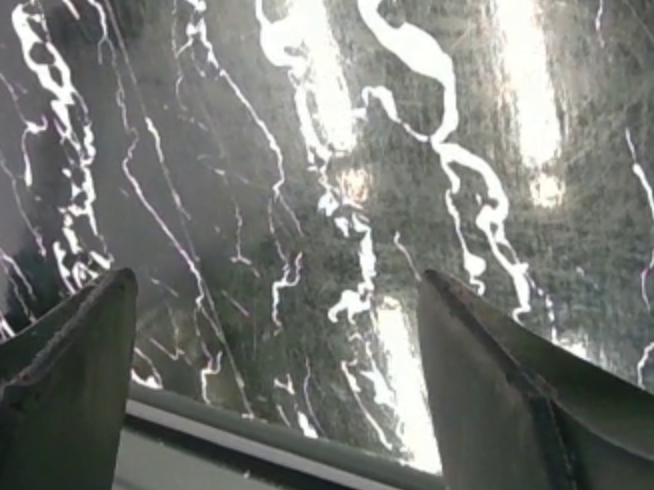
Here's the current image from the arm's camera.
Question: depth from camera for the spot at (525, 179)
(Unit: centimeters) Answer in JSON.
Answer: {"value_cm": 22.2}

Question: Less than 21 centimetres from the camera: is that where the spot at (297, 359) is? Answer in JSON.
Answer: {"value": false}

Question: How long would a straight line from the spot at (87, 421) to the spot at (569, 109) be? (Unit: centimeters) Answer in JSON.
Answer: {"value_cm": 14.5}

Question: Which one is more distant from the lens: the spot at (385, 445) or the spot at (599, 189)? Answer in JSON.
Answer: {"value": "spot at (385, 445)"}

